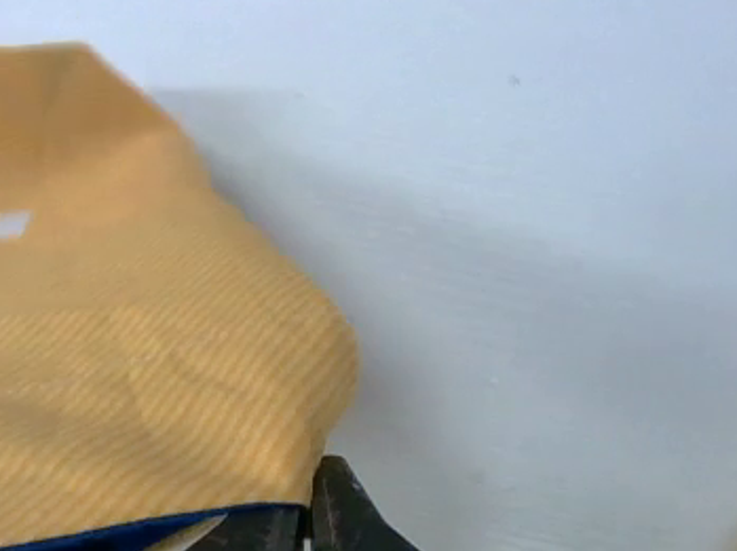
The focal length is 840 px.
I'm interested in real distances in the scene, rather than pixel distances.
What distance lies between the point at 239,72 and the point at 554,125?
151 mm

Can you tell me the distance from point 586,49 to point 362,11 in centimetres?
10.6

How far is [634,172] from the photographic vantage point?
352 millimetres

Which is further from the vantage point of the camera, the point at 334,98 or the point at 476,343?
the point at 334,98

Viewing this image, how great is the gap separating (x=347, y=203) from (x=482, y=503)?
14.1cm

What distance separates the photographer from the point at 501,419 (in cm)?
32.4

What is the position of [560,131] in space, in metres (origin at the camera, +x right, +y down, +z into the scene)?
(0.081, -0.060, 0.365)

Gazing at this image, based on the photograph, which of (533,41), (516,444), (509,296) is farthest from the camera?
(533,41)

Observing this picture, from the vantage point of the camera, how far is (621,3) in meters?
0.383

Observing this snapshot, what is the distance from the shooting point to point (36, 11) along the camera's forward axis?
0.451 meters

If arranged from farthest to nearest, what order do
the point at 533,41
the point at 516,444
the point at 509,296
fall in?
the point at 533,41, the point at 509,296, the point at 516,444

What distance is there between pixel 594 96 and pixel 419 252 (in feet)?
0.328

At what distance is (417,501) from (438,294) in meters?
0.085

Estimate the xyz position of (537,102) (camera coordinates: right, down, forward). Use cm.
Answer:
(7.2, -7.4, 37.3)

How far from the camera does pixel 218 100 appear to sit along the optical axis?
405mm

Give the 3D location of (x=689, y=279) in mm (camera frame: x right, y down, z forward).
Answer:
(123, 2, 331)

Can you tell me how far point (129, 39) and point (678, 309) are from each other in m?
0.295

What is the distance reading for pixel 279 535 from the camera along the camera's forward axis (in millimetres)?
100

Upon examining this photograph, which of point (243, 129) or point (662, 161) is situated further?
point (243, 129)

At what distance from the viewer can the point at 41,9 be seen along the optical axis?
0.451m

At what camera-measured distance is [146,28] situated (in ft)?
1.414

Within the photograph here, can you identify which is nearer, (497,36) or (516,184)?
(516,184)

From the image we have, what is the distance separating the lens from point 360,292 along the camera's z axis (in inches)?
13.93
